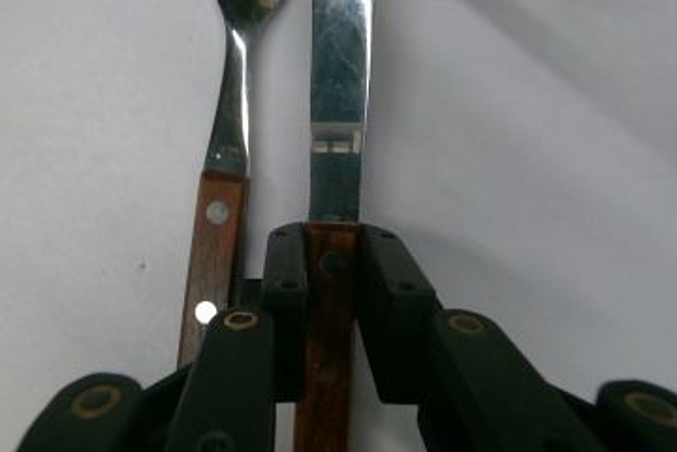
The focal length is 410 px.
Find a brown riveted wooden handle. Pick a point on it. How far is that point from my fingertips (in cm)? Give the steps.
Where the fingertips would meet: pixel (321, 249), depth ≈ 11.2 cm
Brown riveted wooden handle: pixel (213, 272), depth ≈ 11.0 cm
Forward = object depth − fingertip depth = 11.0 − 11.2 = -0.2 cm
Right of the fingertips ≈ -2.9 cm
Down from the fingertips ≈ 0.6 cm
Straight-line distance = √(forward² + right² + down²) = √((-0.2)² + (-2.9)² + 0.6²) = 3.0 cm
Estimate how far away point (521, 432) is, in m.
0.046
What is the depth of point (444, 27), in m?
0.109
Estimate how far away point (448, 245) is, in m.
0.111
